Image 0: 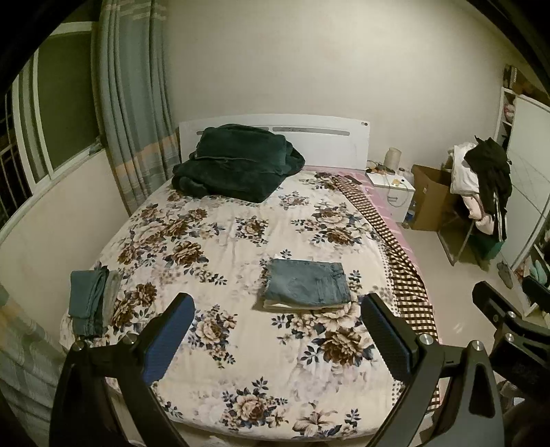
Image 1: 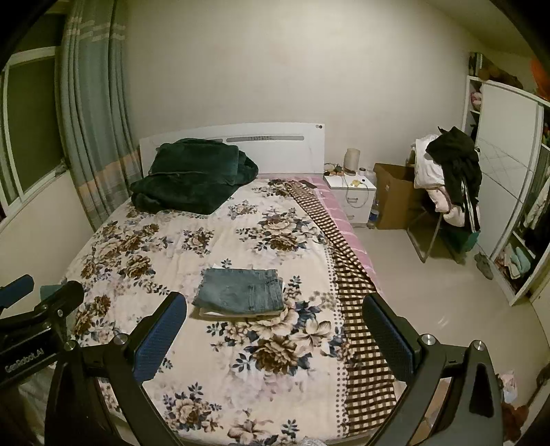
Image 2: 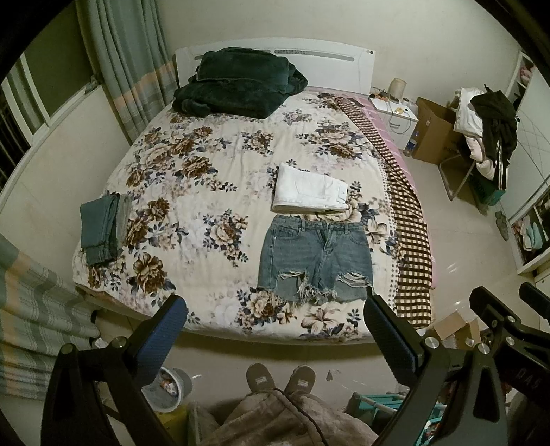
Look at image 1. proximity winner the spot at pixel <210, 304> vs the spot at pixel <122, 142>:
The spot at pixel <210, 304>
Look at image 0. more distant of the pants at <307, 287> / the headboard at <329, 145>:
The headboard
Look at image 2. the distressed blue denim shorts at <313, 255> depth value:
842 mm
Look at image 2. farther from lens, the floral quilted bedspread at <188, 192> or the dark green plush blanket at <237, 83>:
The dark green plush blanket
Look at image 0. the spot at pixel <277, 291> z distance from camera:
761 mm
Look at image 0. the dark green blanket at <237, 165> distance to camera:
1504 mm
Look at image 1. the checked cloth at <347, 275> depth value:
949 mm
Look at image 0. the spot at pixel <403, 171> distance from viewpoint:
1942 mm
